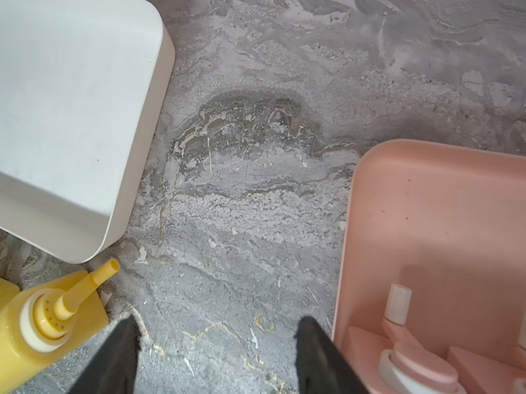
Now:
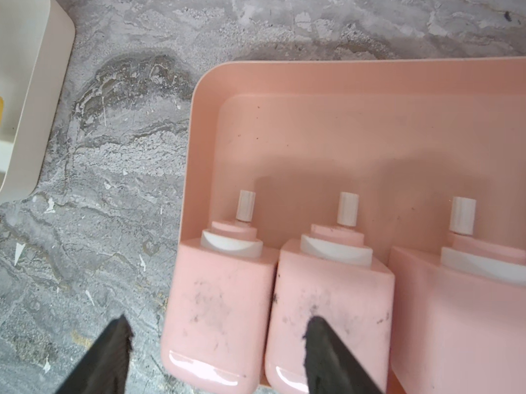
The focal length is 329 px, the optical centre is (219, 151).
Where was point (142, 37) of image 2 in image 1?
[260, 73]
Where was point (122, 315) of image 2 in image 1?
[227, 392]
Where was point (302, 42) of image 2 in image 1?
[471, 108]
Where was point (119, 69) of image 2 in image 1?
[230, 108]
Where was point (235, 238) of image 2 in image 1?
[439, 390]
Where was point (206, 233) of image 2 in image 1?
[397, 372]
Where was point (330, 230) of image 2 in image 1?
out of view
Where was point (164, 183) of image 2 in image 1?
[283, 251]
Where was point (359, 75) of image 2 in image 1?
out of view
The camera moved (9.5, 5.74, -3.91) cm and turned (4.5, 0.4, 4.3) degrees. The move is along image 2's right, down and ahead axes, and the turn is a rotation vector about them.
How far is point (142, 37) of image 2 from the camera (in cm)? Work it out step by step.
Same point in image 1: (260, 73)
Lens distortion: small, but non-square pixels can throw off triangulation
Depth ≈ 29.6 cm
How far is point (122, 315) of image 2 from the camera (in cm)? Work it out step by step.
Same point in image 1: (227, 392)
Lens distortion: small, but non-square pixels can throw off triangulation
Depth ≈ 26.2 cm
